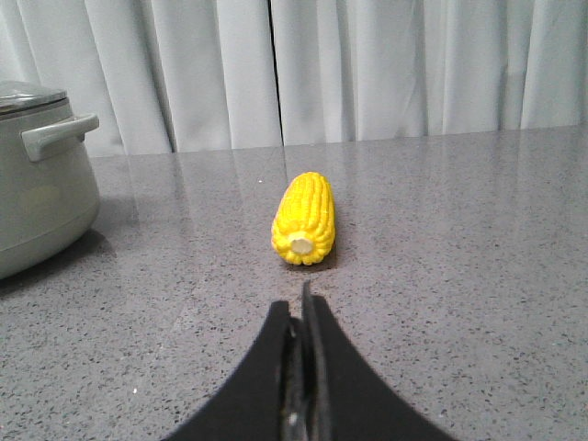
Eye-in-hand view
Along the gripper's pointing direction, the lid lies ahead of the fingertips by 28.1 centimeters.
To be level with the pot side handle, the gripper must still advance 25.9 centimeters.
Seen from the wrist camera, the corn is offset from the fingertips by 0.5 centimeters right.
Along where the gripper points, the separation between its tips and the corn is 22.3 centimeters.
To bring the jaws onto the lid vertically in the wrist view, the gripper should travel 2.5 centimeters up.
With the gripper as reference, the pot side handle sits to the left.
